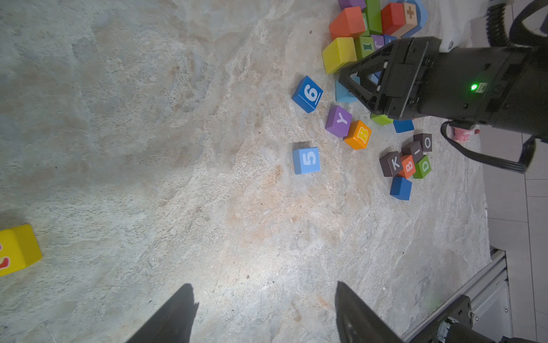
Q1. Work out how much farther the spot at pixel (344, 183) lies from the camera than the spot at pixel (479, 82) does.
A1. 11.2 cm

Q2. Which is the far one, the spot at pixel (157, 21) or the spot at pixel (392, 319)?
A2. The spot at pixel (392, 319)

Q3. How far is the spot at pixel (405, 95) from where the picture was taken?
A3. 20.3 cm

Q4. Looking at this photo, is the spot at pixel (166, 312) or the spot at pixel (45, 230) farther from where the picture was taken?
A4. The spot at pixel (45, 230)

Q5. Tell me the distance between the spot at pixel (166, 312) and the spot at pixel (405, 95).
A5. 26.1 cm

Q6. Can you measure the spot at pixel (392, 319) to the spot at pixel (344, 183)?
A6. 24.6 cm

